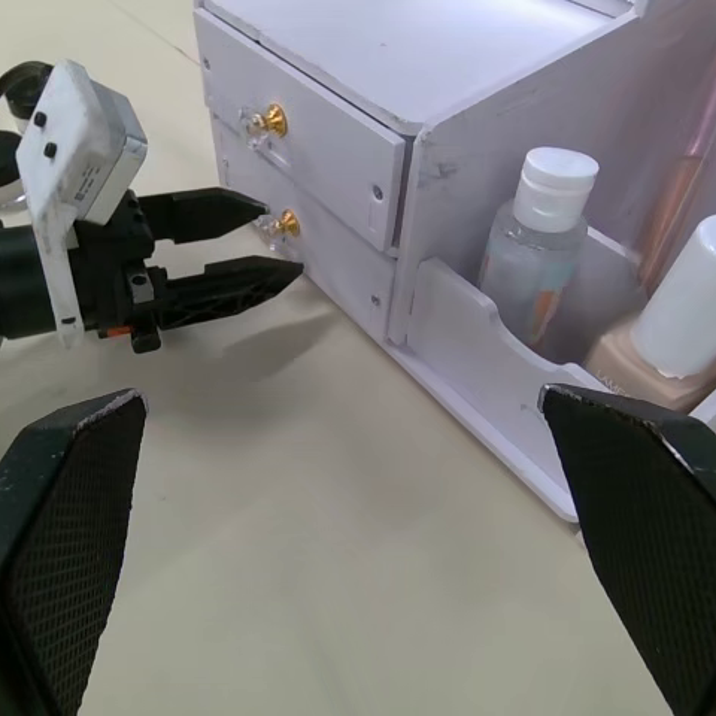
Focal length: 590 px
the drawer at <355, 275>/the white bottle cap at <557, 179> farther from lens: The drawer.
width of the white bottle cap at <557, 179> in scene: 2.1 cm.
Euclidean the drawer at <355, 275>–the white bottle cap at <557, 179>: 10.4 cm.
